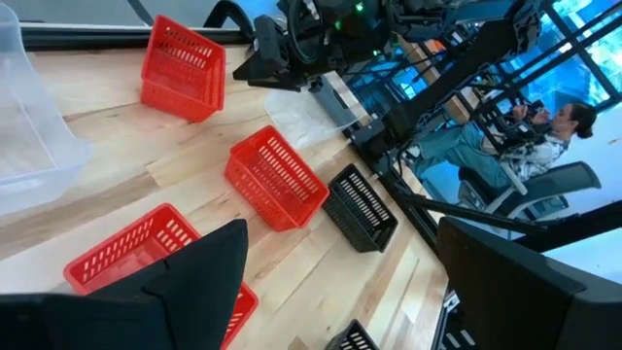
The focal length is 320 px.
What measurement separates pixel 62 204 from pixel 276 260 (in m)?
0.267

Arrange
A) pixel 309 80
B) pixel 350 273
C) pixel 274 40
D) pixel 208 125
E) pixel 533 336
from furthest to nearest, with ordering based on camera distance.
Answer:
pixel 350 273 → pixel 208 125 → pixel 309 80 → pixel 274 40 → pixel 533 336

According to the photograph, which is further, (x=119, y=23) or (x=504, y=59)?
(x=119, y=23)

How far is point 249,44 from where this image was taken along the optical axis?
70.8 centimetres

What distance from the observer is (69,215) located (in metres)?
0.323

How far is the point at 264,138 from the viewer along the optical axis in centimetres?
52.0

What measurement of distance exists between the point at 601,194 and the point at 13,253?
422.1cm

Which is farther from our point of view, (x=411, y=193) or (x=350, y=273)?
(x=411, y=193)

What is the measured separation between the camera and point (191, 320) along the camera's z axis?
69 millimetres

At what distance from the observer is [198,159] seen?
1.524 ft

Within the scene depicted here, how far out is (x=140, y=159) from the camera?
404 millimetres

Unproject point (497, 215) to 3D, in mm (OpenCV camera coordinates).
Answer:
(409, 83, 699)

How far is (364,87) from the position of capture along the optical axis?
286.3 cm

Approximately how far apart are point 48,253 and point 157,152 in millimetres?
173

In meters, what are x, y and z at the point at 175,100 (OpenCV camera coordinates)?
(-0.197, -0.110, 0.446)

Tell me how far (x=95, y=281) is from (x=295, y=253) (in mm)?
266

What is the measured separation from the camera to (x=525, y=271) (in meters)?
0.068
